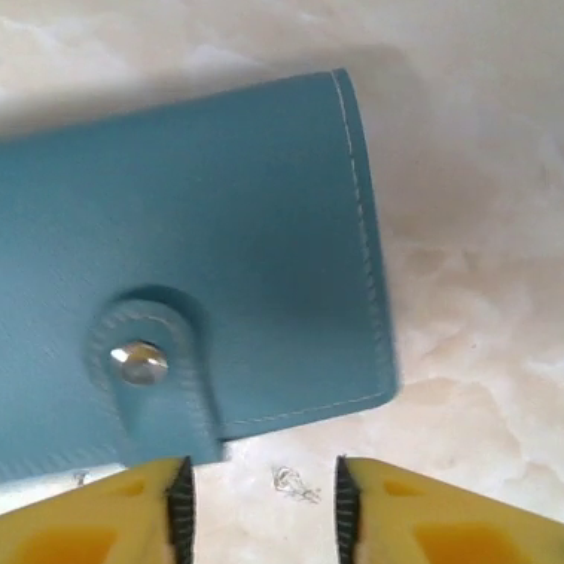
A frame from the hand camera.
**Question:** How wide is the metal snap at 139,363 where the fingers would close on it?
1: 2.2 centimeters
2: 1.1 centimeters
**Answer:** 2

